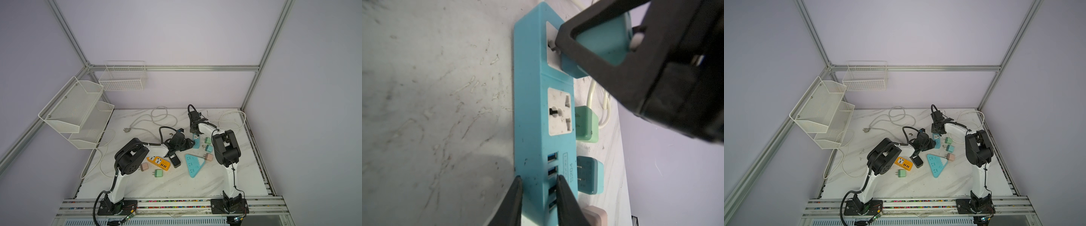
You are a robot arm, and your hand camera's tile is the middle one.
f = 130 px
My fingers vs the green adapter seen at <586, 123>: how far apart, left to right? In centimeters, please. right by 6.1
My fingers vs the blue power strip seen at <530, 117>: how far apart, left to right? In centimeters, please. left by 0.6
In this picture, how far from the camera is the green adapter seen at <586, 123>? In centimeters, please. 16.1
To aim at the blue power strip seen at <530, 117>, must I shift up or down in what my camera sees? up
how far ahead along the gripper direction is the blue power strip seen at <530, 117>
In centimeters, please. 2.3
